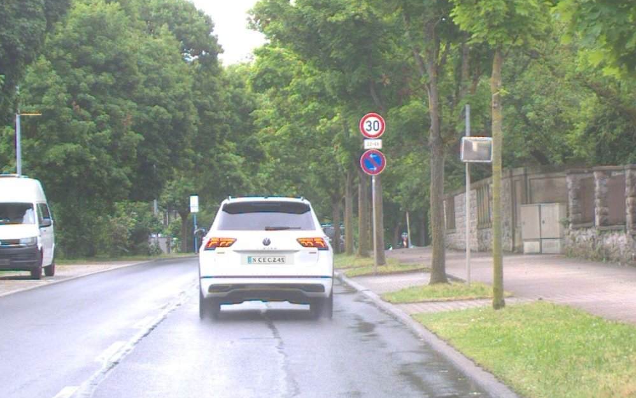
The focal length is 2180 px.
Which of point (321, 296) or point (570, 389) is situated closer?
point (570, 389)

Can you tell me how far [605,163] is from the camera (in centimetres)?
5190

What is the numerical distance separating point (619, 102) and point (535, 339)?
119 ft

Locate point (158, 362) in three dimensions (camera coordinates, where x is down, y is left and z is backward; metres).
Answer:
(1.47, 1.44, -19.72)

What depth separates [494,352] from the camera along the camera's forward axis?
65.5 feet

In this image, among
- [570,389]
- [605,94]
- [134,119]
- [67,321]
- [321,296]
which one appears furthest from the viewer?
[134,119]

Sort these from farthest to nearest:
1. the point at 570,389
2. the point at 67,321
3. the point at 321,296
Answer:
1. the point at 321,296
2. the point at 67,321
3. the point at 570,389

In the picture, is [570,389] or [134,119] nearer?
[570,389]

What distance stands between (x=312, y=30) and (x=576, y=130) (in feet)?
34.1

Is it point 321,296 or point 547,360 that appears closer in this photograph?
point 547,360

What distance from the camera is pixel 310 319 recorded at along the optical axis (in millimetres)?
26721

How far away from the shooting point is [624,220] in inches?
1846

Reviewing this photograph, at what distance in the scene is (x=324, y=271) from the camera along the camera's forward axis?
28.4m

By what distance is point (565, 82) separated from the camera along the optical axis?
61985 millimetres

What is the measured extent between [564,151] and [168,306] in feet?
119

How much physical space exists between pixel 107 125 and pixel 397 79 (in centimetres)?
2554

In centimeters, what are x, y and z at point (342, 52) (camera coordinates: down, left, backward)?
(-362, -61, -5420)

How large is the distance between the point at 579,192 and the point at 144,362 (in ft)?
142

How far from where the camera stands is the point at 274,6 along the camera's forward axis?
54359 millimetres

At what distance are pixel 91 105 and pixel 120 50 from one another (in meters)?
2.86

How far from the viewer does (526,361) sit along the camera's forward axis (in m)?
18.4

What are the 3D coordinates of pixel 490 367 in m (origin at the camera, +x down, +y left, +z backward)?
(1.46, -1.51, -19.07)

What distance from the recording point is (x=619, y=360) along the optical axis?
1750 centimetres
